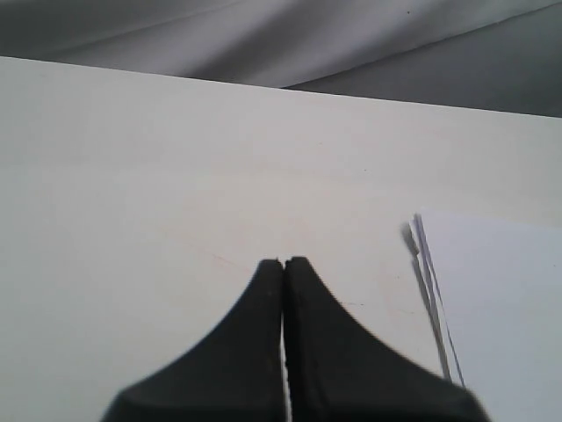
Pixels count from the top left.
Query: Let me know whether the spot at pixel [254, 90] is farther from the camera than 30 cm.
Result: yes
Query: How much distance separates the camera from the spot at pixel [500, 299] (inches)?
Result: ~13.9 in
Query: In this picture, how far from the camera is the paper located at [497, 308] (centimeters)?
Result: ~34.5 cm
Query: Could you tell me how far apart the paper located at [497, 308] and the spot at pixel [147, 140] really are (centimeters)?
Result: ~39.2 cm
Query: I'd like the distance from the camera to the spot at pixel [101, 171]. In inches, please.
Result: ~17.5 in
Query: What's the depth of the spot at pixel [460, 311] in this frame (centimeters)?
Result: ~33.9 cm
